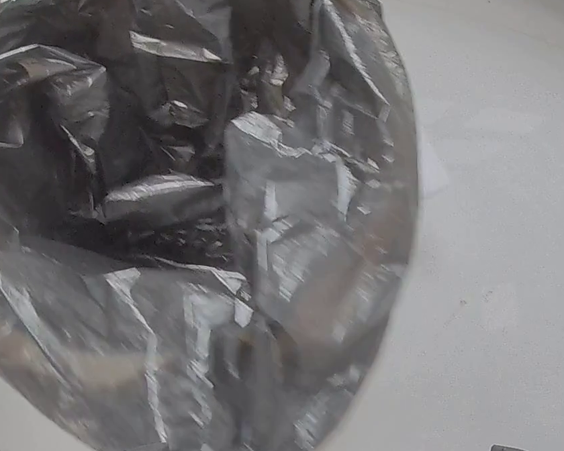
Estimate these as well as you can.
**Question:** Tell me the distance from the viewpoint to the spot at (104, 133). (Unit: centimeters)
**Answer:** ~19.8 centimetres

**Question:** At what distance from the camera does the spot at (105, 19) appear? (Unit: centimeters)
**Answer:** ~17.1 centimetres

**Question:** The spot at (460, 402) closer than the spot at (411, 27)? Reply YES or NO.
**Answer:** YES

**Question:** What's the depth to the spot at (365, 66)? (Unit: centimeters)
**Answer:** ~13.6 centimetres

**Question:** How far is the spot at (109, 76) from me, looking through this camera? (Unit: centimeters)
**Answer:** ~18.5 centimetres

